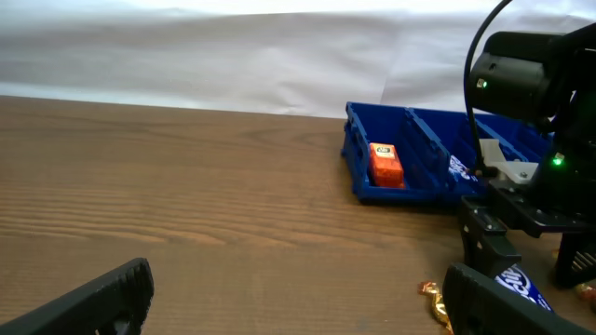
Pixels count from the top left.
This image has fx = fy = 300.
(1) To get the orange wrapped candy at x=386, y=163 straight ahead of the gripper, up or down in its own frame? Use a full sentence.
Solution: To aim directly at the orange wrapped candy at x=386, y=163, the end effector must shift, in its own frame, down.
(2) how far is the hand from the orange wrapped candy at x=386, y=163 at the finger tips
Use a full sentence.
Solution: From the fingertips, the distance to the orange wrapped candy at x=386, y=163 comes to 13.0 inches.
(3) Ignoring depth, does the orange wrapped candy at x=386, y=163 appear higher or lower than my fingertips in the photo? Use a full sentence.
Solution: In the photo, the orange wrapped candy at x=386, y=163 appears higher than the fingertips.
